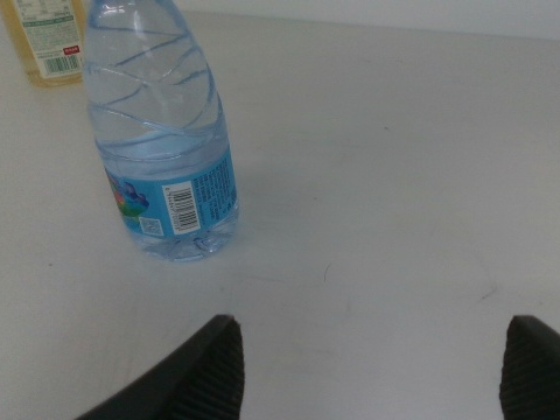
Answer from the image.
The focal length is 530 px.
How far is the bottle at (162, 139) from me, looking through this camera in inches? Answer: about 9.7 inches
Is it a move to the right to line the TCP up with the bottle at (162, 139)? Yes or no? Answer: no
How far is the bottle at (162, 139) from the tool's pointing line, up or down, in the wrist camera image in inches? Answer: 0.7 inches up
